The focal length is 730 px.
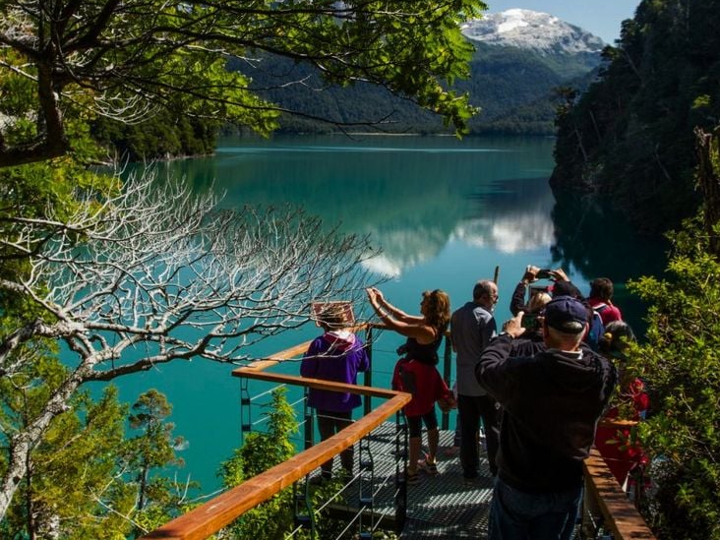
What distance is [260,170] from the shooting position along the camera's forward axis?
216 ft

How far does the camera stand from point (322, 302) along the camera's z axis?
5.05 m

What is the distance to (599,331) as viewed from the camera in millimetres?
4491

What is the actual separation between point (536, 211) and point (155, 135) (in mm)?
29163

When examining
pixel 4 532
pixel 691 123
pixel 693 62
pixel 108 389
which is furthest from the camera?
pixel 693 62

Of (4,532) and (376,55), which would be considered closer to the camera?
(376,55)

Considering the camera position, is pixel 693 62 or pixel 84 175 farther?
pixel 693 62

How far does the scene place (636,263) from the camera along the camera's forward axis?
3072 cm

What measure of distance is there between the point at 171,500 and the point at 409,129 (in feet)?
21.4

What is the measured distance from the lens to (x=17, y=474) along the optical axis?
19.8 ft

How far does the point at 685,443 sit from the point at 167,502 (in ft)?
22.8

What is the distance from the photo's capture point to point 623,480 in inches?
171

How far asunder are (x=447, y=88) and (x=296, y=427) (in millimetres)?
3542

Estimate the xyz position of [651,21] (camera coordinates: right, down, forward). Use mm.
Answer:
(22720, -19393, 56574)

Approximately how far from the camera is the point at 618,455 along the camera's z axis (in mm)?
4262

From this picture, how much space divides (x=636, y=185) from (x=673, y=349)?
3770 cm

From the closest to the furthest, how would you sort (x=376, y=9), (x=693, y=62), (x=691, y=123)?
1. (x=376, y=9)
2. (x=691, y=123)
3. (x=693, y=62)

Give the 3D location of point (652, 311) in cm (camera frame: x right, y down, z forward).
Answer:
(174, 24, 433)

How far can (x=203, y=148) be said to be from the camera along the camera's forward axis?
72.9 m

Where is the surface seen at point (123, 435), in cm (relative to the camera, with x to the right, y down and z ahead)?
(-362, 253, 1119)

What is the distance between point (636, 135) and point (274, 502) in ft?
140

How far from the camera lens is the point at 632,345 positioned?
3620 mm

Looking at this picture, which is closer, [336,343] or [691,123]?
[336,343]
